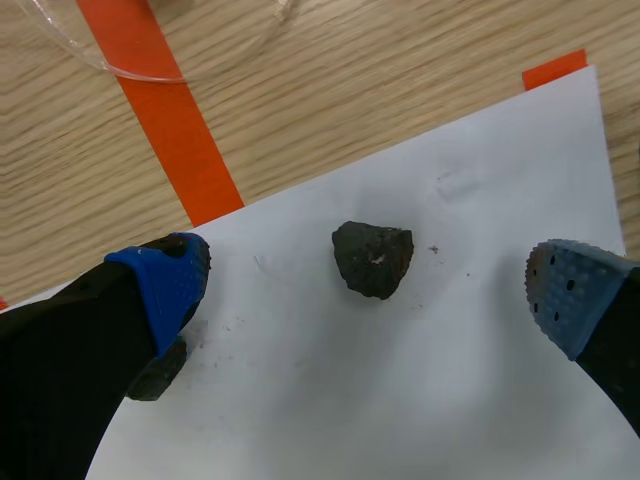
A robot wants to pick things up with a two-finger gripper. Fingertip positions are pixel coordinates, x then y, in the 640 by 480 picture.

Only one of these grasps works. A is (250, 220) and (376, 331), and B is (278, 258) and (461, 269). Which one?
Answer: B

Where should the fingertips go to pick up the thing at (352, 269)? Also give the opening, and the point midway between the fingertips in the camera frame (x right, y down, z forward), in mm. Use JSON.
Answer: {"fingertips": [[303, 194], [427, 309]], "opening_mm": 61, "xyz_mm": [15, 2, 137]}

